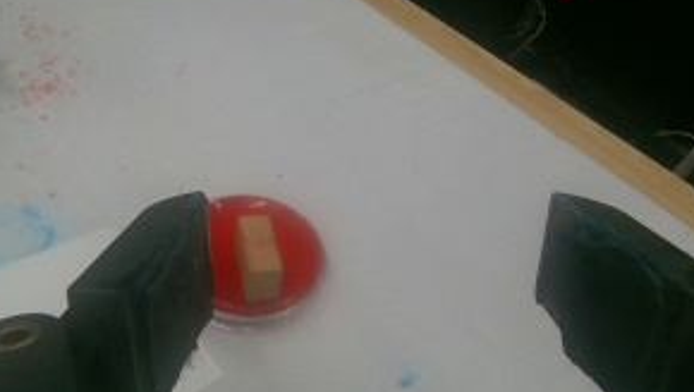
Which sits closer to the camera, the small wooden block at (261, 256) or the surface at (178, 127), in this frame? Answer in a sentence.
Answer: Looking at the small wooden block at (261, 256) and the surface at (178, 127), what sits nearer the lens is the small wooden block at (261, 256).
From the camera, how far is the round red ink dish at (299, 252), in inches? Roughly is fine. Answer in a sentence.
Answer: In camera coordinates, the round red ink dish at (299, 252) has a depth of 11 in.
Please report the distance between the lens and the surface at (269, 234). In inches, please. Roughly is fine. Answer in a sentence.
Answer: The camera is separated from the surface at (269, 234) by 9 in.
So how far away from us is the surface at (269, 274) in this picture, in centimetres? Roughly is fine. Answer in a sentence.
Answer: The camera is separated from the surface at (269, 274) by 22 cm.
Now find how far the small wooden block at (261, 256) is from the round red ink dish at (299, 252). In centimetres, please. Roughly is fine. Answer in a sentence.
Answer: Going straight from the round red ink dish at (299, 252) to the small wooden block at (261, 256) covers 4 cm.
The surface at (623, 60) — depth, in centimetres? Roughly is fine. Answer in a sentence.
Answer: The distance between the lens and the surface at (623, 60) is 166 cm.
